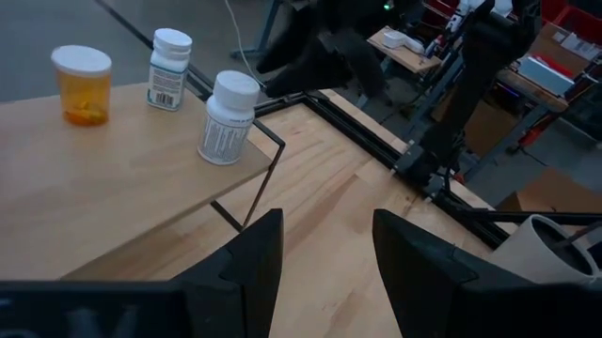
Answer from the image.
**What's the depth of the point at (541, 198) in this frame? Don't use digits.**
Two thousand two hundred seventy millimetres.

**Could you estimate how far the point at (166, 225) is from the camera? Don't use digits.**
Two hundred seventy-two millimetres.

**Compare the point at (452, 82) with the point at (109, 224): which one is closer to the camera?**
The point at (109, 224).

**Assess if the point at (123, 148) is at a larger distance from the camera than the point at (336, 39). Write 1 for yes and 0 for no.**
1

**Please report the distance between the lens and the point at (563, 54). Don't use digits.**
Two thousand three hundred thirty-three millimetres.

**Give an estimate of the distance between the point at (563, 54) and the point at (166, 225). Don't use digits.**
Three thousand one hundred twenty-two millimetres.

